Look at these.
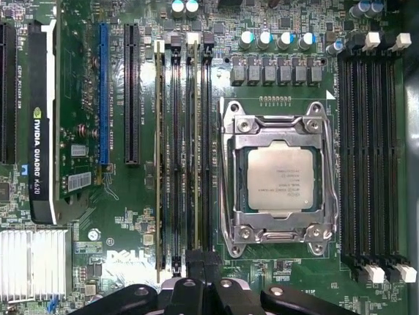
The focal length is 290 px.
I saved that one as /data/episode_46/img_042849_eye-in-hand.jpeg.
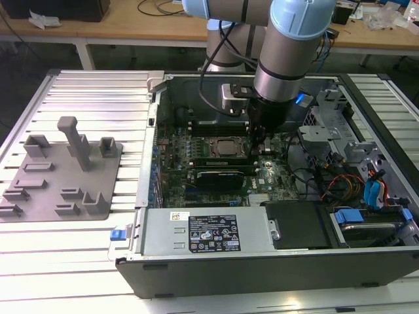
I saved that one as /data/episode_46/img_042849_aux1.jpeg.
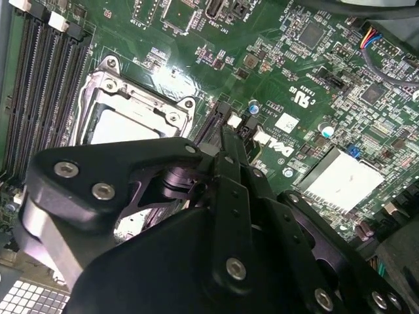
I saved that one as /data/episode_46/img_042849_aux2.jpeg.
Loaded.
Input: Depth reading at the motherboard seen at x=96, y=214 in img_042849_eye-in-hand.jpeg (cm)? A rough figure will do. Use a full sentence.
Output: The motherboard seen at x=96, y=214 in img_042849_eye-in-hand.jpeg sits 19cm from the camera.
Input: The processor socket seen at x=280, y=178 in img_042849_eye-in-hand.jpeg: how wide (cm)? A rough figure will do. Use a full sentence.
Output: The true width of the processor socket seen at x=280, y=178 in img_042849_eye-in-hand.jpeg is 4cm.
